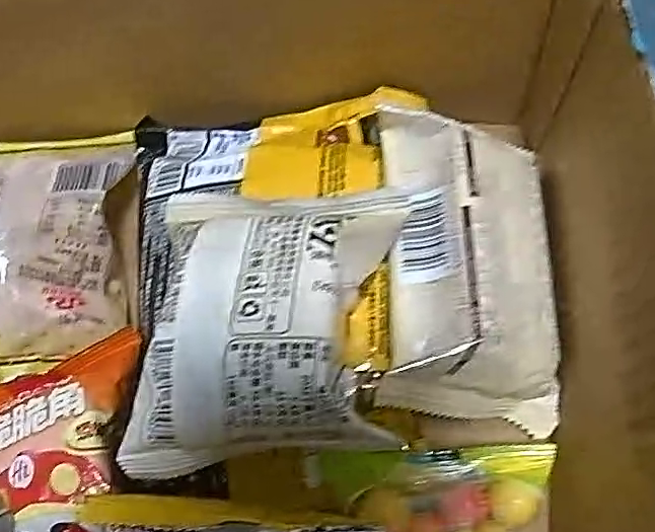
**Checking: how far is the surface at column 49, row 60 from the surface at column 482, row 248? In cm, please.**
I get 18 centimeters.

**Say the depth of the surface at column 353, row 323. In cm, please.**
Depth: 19 centimeters.

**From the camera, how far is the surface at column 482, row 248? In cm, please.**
Maybe 18 centimeters.

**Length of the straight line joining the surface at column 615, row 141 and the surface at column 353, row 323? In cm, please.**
About 10 centimeters, straight-line.

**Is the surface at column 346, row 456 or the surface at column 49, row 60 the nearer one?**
The surface at column 346, row 456 is the nearer one.

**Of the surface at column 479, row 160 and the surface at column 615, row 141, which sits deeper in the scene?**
Farther: the surface at column 479, row 160

